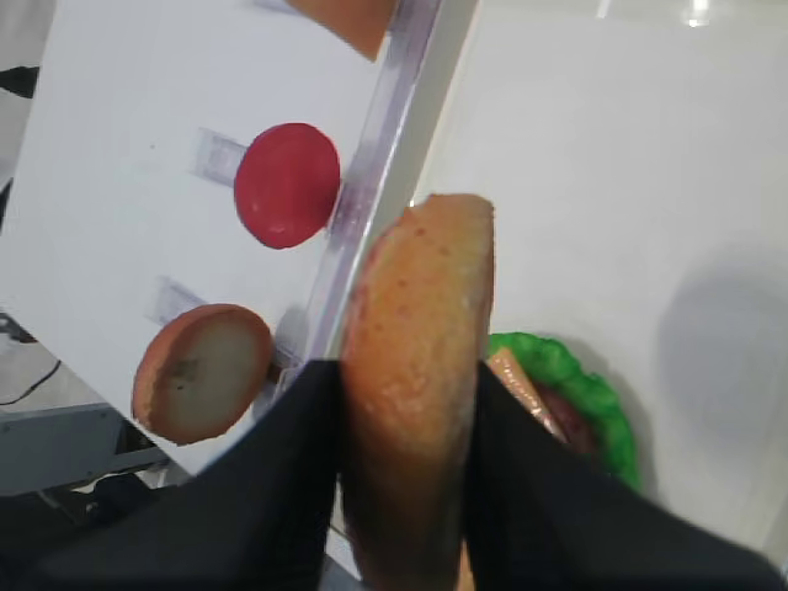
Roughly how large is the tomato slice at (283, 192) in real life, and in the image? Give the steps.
Actual size ≈ 8.0 cm
Opposite edges: (265, 245), (308, 125)
Size in pixels = √((308 − 265)² + (245 − 125)²) = 127 px
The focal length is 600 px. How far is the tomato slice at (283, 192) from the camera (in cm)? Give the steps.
Depth = focal length × actual size / size in pixels = 600 × 8.0 / 127 = 37.8 cm
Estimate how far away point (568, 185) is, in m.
0.329
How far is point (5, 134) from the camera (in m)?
2.018
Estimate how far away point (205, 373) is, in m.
0.385
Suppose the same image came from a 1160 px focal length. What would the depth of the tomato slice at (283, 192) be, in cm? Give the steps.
Depth = focal length × actual size / size in pixels = 1160 × 8.0 / 127 = 73.1 cm
